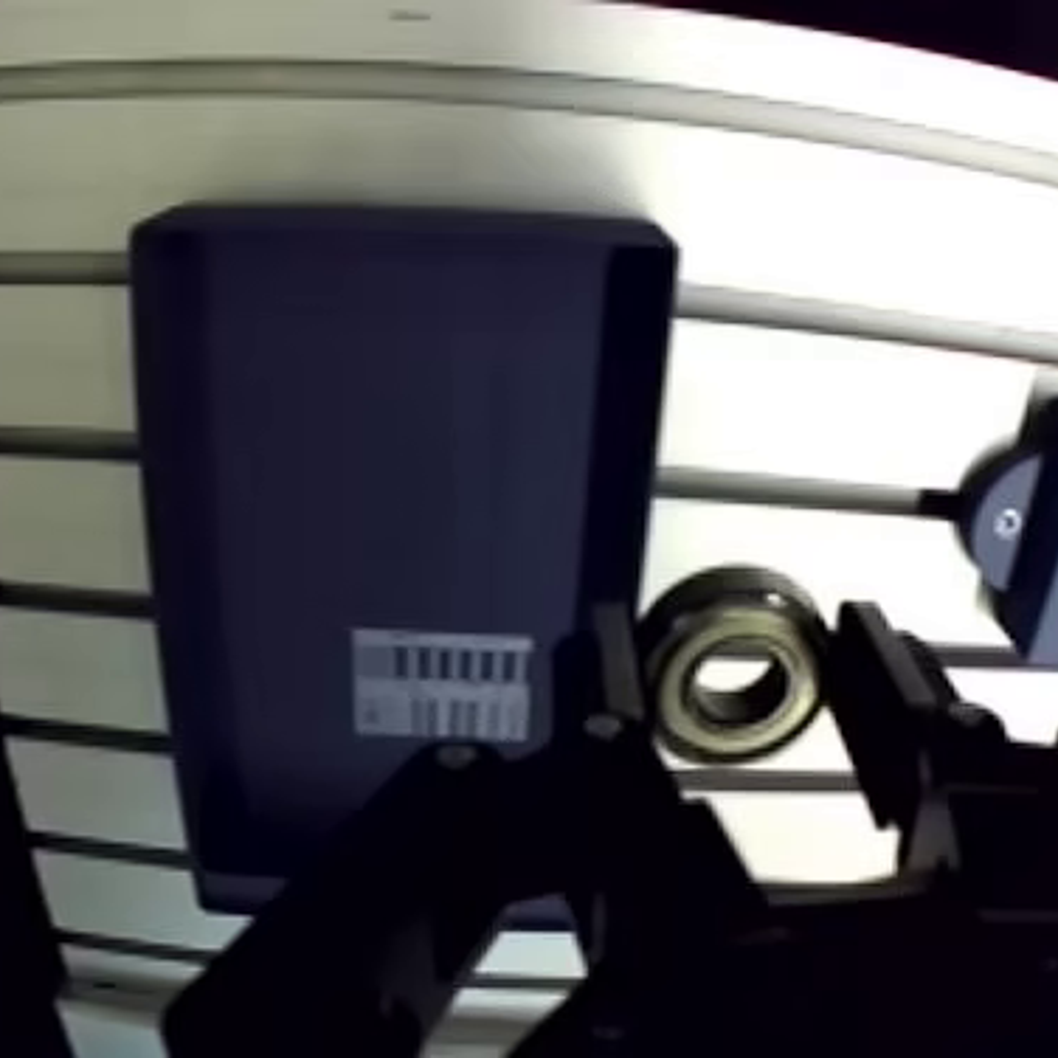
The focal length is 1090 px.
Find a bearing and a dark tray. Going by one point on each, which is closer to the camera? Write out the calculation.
Bearing: at (690, 654), depth ≈ 17.3 cm
Dark tray: at (389, 507), depth ≈ 28.4 cm
Compare the depths: 17.3 < 28.4
Closer: bearing
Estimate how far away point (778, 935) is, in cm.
9.0
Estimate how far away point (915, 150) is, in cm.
26.0
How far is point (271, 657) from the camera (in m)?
0.302
